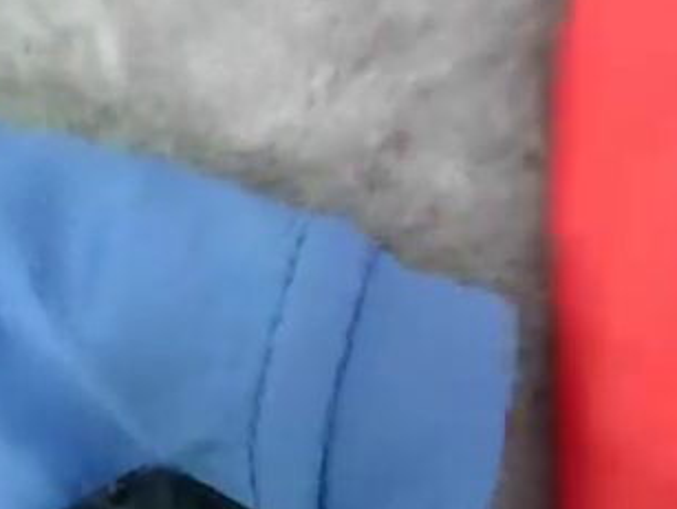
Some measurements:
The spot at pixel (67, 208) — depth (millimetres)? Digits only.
120
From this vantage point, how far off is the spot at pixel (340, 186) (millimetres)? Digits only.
130
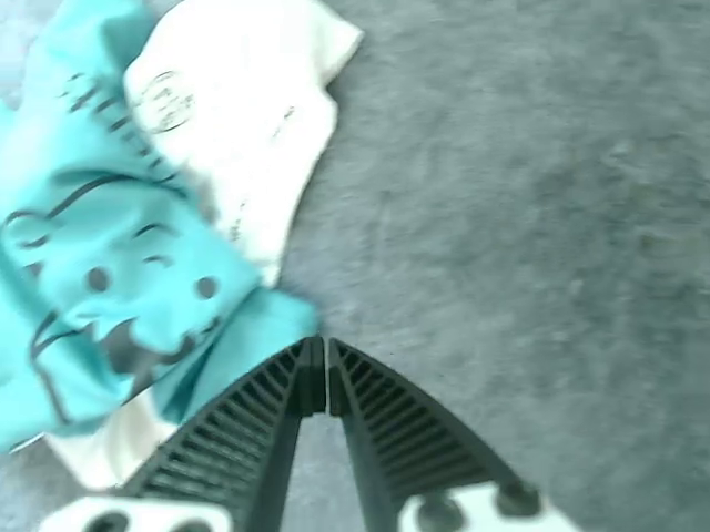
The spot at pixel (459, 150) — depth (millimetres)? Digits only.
228
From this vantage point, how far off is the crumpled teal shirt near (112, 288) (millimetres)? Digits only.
194
